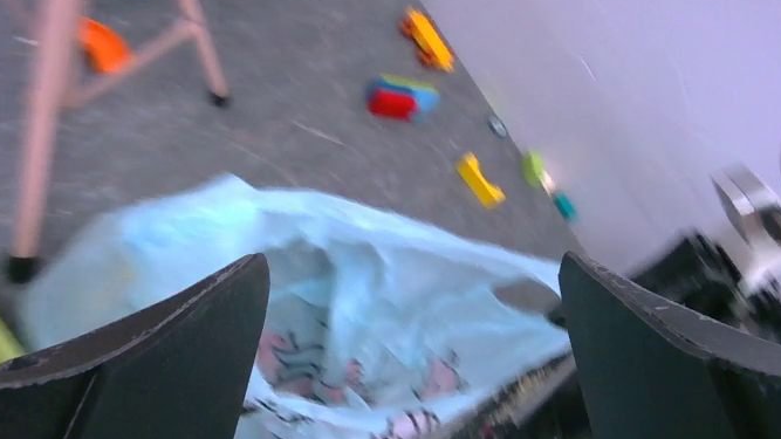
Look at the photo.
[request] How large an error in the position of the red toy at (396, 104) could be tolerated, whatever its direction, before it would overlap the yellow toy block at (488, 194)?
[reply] 100 mm
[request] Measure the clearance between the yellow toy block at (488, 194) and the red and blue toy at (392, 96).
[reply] 88 mm
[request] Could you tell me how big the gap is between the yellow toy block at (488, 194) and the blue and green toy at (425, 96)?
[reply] 88 mm
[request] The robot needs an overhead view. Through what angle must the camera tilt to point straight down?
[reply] 42 deg
